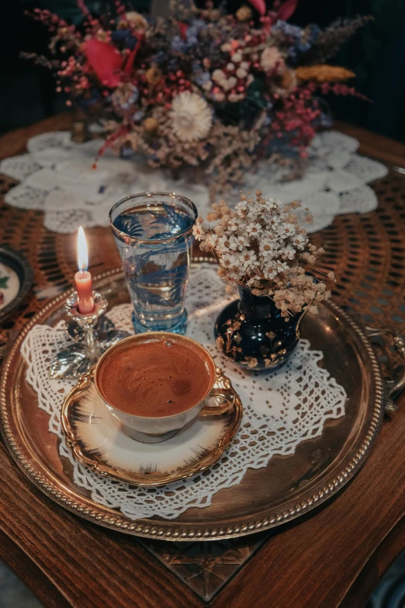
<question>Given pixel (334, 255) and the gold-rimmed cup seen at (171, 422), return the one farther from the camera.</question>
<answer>pixel (334, 255)</answer>
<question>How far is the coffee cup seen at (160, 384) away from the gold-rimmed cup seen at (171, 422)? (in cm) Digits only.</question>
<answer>3.4</answer>
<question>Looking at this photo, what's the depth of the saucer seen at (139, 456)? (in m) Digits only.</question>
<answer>0.523</answer>
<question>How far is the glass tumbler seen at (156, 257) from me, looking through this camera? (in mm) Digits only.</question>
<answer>590</answer>
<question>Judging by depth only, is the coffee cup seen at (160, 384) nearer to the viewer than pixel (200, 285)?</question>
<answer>yes</answer>
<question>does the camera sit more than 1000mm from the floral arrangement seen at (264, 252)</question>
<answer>no</answer>
